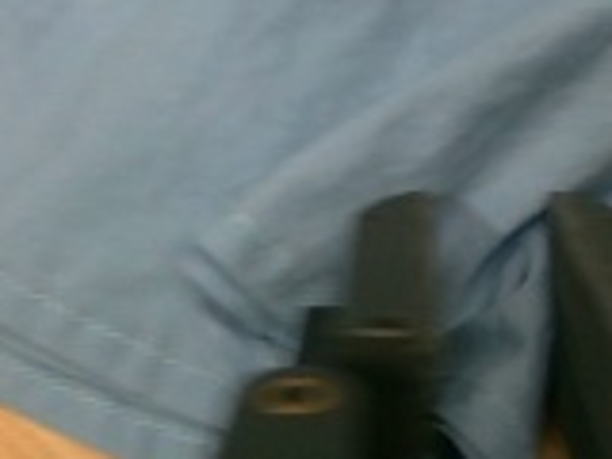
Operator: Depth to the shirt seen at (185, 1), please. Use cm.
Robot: 12.0 cm
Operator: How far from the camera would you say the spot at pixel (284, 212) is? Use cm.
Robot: 10.1 cm
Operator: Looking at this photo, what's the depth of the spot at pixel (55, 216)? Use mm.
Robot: 110 mm
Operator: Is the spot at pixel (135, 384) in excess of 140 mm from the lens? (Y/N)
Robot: N
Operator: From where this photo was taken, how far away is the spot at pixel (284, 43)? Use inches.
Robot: 4.5 in
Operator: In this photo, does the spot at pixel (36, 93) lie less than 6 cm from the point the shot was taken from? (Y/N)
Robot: N
